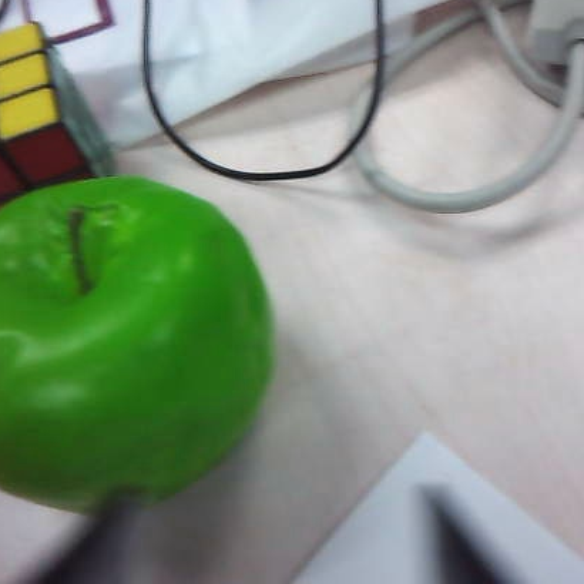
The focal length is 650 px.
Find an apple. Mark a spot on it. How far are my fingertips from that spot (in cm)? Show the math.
Where the fingertips would meet: pixel (282, 492), depth ≈ 9.6 cm
Apple: pixel (97, 342), depth ≈ 12.9 cm
Ahead = object depth − fingertip depth = 12.9 − 9.6 = 3.3 cm
Right of the fingertips ≈ -4.0 cm
Down from the fingertips ≈ -1.7 cm
Straight-line distance = √(ahead² + right² + down²) = √(3.3² + (-4.0)² + (-1.7)²) = 5.5 cm
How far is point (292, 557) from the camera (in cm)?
16.5
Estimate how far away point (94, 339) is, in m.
0.129
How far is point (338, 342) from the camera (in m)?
0.200
